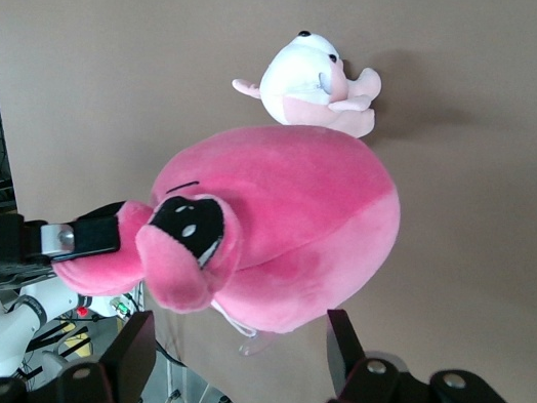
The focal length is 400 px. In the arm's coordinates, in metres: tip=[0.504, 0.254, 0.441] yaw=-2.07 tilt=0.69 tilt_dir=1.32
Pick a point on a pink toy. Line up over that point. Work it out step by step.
Pink toy: pixel (274, 222)
Spot straight below the gripper: (306, 274)
Offset right in the image ≈ -0.014 m
Offset up in the image ≈ 0.028 m
Image right, in the arm's axes = (cos(yaw), sin(yaw)) = (cos(-2.07), sin(-2.07)) = (-0.479, -0.878)
Image up, in the arm's axes = (-sin(yaw), cos(yaw)) = (0.878, -0.479)
Move = offset right × image right + offset up × image up = -0.014 × (-0.479, -0.878) + 0.028 × (0.878, -0.479) = (0.031, -0.001) m
Goal = tip + move = (0.504, 0.254) + (0.031, -0.001) = (0.535, 0.253) m
Distance to move = √(0.031² + (-0.001)²) = 0.031 m
Lined up to begin with (within 0.02 m)? 0.031 ≥ 0.02, so no
